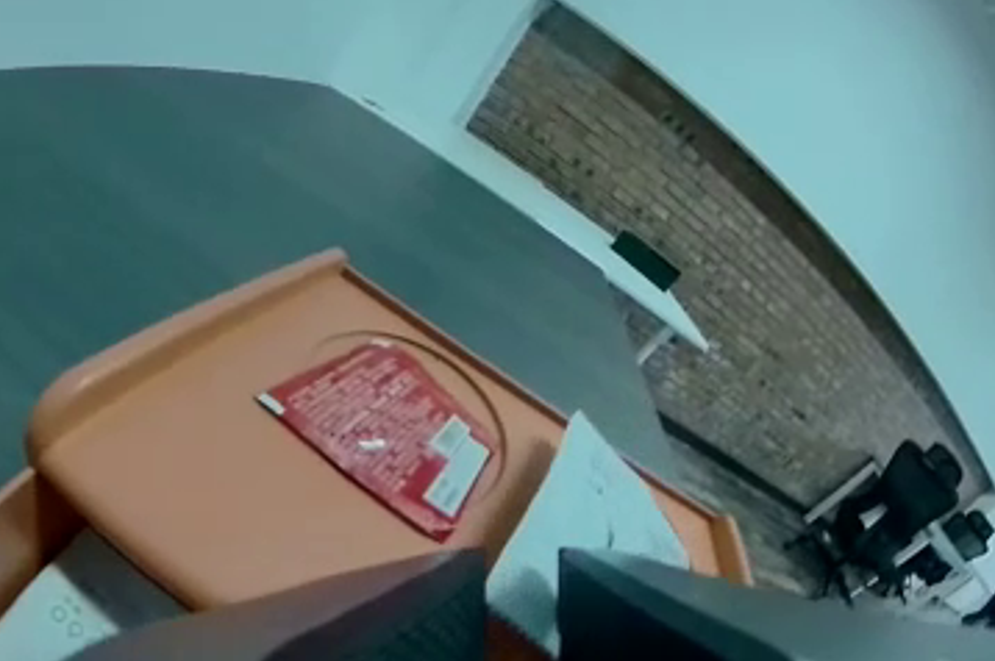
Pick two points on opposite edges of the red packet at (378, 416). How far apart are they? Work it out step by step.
True size ≈ 6.5 cm
Opposite edges: (321, 366), (470, 496)
Size in the image = √((470 - 321)² + (496 - 366)²) = 198 px
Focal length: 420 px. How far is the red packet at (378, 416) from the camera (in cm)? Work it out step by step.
Distance = focal length × true size / size in the image = 420 × 6.5 / 198 = 13.8 cm
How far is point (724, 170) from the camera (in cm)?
164.8
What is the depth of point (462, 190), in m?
0.75
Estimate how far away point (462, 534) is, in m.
0.12
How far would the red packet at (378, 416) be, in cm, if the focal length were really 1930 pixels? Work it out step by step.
Distance = focal length × true size / size in the image = 1930 × 6.5 / 198 = 63.4 cm
